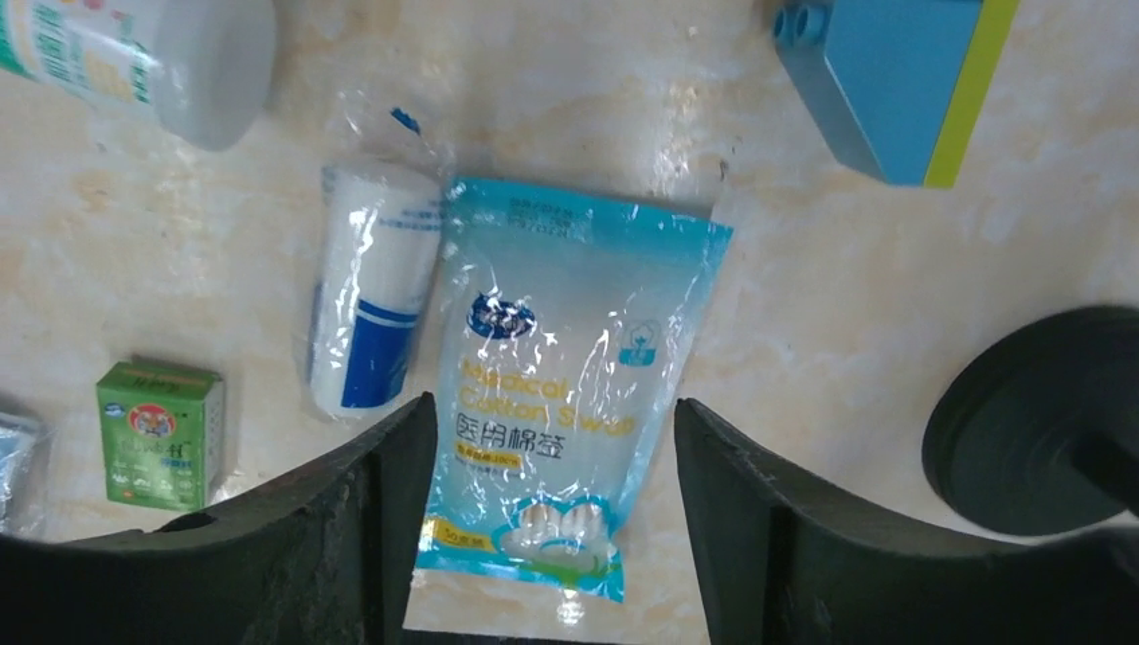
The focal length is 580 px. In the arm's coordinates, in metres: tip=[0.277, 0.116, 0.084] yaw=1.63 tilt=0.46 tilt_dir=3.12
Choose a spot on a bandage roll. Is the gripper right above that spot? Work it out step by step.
Bandage roll: pixel (370, 289)
Where the gripper would land: (550, 310)
Offset right in the image ~ -0.055 m
Offset up in the image ~ 0.017 m
Image right, in the arm's axes = (cos(yaw), sin(yaw)) = (cos(1.63), sin(1.63)) = (-0.059, 0.998)
Image up, in the arm's axes = (-sin(yaw), cos(yaw)) = (-0.998, -0.059)
Move = offset right * image right + offset up * image up = -0.055 * (-0.059, 0.998) + 0.017 * (-0.998, -0.059) = (-0.014, -0.056) m
Target = tip + move = (0.277, 0.116) + (-0.014, -0.056) = (0.263, 0.060) m
Length of the move = sqrt((-0.014)**2 + (-0.056)**2) = 0.058 m
Lined up (within 0.02 m)? 0.058 >= 0.02, so no
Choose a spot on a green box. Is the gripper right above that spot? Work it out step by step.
Green box: pixel (160, 433)
Where the gripper would land: (550, 310)
Offset right in the image ~ -0.143 m
Offset up in the image ~ -0.043 m
Image right, in the arm's axes = (cos(yaw), sin(yaw)) = (cos(1.63), sin(1.63)) = (-0.059, 0.998)
Image up, in the arm's axes = (-sin(yaw), cos(yaw)) = (-0.998, -0.059)
Move = offset right * image right + offset up * image up = -0.143 * (-0.059, 0.998) + (-0.043) * (-0.998, -0.059) = (0.051, -0.140) m
Target = tip + move = (0.277, 0.116) + (0.051, -0.140) = (0.328, -0.024) m
Length of the move = sqrt(0.051**2 + (-0.140)**2) = 0.149 m
Lined up (within 0.02 m)? 0.149 >= 0.02, so no
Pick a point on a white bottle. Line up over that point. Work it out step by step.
White bottle: pixel (136, 61)
Where the gripper would land: (550, 310)
Offset right in the image ~ -0.095 m
Offset up in the image ~ 0.081 m
Image right, in the arm's axes = (cos(yaw), sin(yaw)) = (cos(1.63), sin(1.63)) = (-0.059, 0.998)
Image up, in the arm's axes = (-sin(yaw), cos(yaw)) = (-0.998, -0.059)
Move = offset right * image right + offset up * image up = -0.095 * (-0.059, 0.998) + 0.081 * (-0.998, -0.059) = (-0.075, -0.100) m
Target = tip + move = (0.277, 0.116) + (-0.075, -0.100) = (0.202, 0.016) m
Length of the move = sqrt((-0.075)**2 + (-0.100)**2) = 0.125 m
Lined up already (within 0.02 m)? 0.125 >= 0.02, so no
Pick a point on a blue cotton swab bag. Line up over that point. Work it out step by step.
Blue cotton swab bag: pixel (566, 375)
Where the gripper would land: (550, 310)
Offset right in the image ~ 0.006 m
Offset up in the image ~ -0.025 m
Image right, in the arm's axes = (cos(yaw), sin(yaw)) = (cos(1.63), sin(1.63)) = (-0.059, 0.998)
Image up, in the arm's axes = (-sin(yaw), cos(yaw)) = (-0.998, -0.059)
Move = offset right * image right + offset up * image up = 0.006 * (-0.059, 0.998) + (-0.025) * (-0.998, -0.059) = (0.025, 0.007) m
Target = tip + move = (0.277, 0.116) + (0.025, 0.007) = (0.302, 0.123) m
Length of the move = sqrt(0.025**2 + 0.007**2) = 0.026 m
Lined up already (within 0.02 m)? 0.026 >= 0.02, so no
